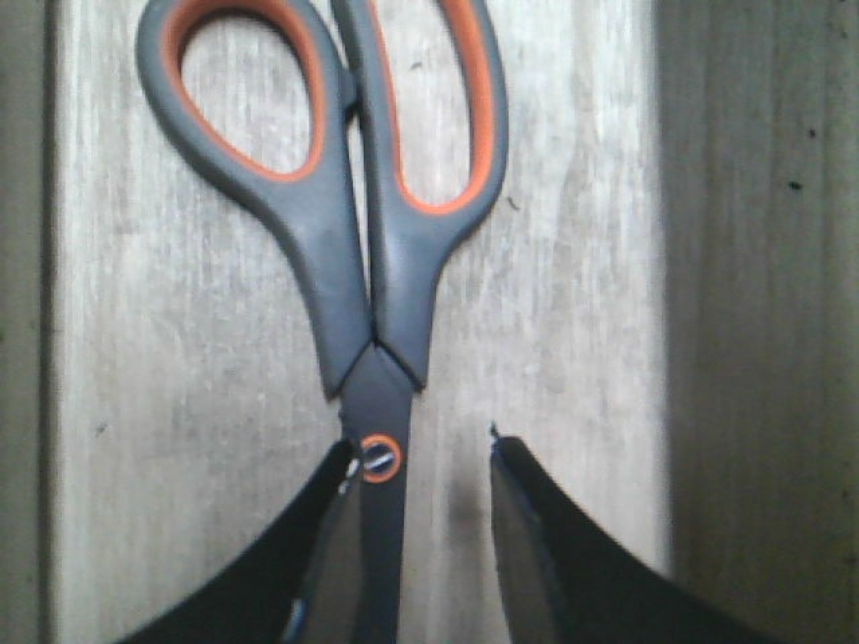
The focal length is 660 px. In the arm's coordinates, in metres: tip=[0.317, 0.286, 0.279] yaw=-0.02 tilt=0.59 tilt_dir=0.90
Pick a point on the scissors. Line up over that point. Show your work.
Scissors: pixel (377, 324)
Going straight down, the gripper lands at: (384, 464)
Error right in the picture ≈ -0.002 m
Error up in the picture ≈ 0.031 m
Picture right, in the arm's axes = (cos(yaw), sin(yaw)) = (cos(-0.02), sin(-0.02)) = (1.000, -0.020)
Picture up, in the arm's axes = (-sin(yaw), cos(yaw)) = (0.020, 1.000)
Move = error right × picture right + error up × picture up = -0.002 × (1.000, -0.020) + 0.031 × (0.020, 1.000) = (-0.001, 0.031) m
New position = tip + move = (0.317, 0.286) + (-0.001, 0.031) = (0.316, 0.317) m
Length of the move = √((-0.001)² + 0.031²) = 0.031 m
Lined up before the move (within 0.02 m)? 0.031 ≥ 0.02, so no
